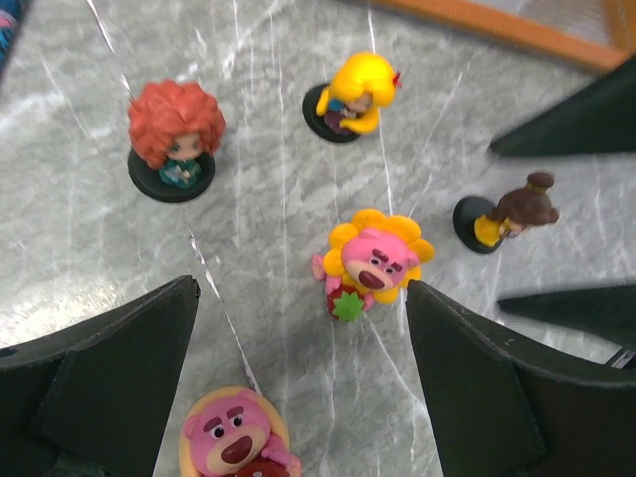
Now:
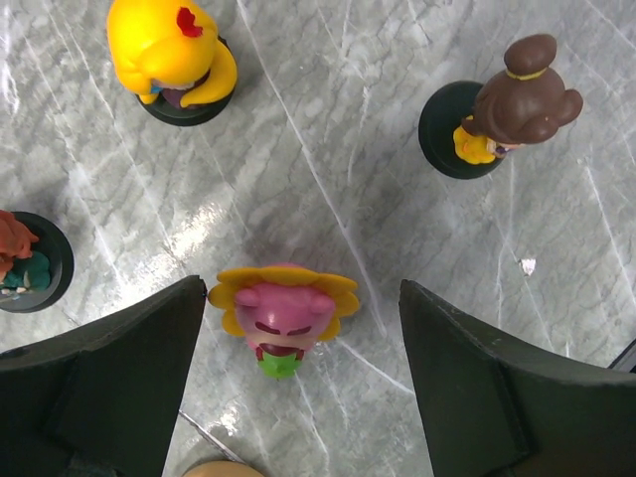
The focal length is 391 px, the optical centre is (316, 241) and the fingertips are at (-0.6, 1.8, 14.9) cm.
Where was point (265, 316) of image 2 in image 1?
[382, 246]
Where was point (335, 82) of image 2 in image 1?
[416, 162]
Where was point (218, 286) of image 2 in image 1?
[341, 227]
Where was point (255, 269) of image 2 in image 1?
[381, 218]
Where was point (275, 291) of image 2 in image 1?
[389, 235]
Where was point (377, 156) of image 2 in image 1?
[427, 214]
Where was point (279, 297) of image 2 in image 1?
[392, 240]
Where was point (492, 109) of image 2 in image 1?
[514, 201]
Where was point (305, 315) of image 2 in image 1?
[404, 257]
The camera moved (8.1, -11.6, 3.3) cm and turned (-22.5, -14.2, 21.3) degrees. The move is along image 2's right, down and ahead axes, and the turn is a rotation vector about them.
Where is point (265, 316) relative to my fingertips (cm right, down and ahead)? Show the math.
In image 1: (382, 246)
Lens distortion: small
Corrected for the turn = (382, 246) rotated by (22.5, 14.2, -21.3) degrees = (464, 31)
Disparity in y = 31 - 316 = -285 px
Pixels from centre = 31 - 241 = -210 px
Depth = (focal length * move down - pixels from centre * move ahead) / disparity = (391 * (-11.6) - (-210) * 3.3) / (-285) = (-4535.6 - (-693)) / (-285) = -3842.6 / (-285) = 13.5 cm
Right of the camera = (x - centre x) * depth / focal length = (265 - 316) * 13.5 / 391 = -1.8 cm
Down from the camera = (y - centre y) * depth / focal length = (316 - 241) * 13.5 / 391 = 2.6 cm
From the fingertips = (right, down, depth) - fingertips = (-1.8, 2.6, 13.5) - (-0.6, 1.8, 14.9) = (-1.2, 0.8, -1.4) cm
Is that point where the fingertips would close? yes
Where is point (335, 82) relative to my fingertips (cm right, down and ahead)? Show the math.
In image 1: (416, 162)
Lens distortion: small
Corrected for the turn = (416, 162) rotated by (22.5, 14.2, -21.3) degrees = (479, -105)
Disparity in y = -105 - 82 = -187 px
Pixels from centre = -105 - 241 = -346 px
Depth = (focal length * move down - pixels from centre * move ahead) / disparity = (391 * (-11.6) - (-346) * 3.3) / (-187) = (-4535.6 - (-1141.8)) / (-187) = -3393.8 / (-187) = 18.1 cm
Right of the camera = (x - centre x) * depth / focal length = (335 - 316) * 18.1 / 391 = 0.9 cm
Down from the camera = (y - centre y) * depth / focal length = (82 - 241) * 18.1 / 391 = -7.4 cm
From the fingertips = (right, down, depth) - fingertips = (0.9, -7.4, 18.1) - (-0.6, 1.8, 14.9) = (1.5, -9.2, 3.2) cm
Is that point where the fingertips would close? no
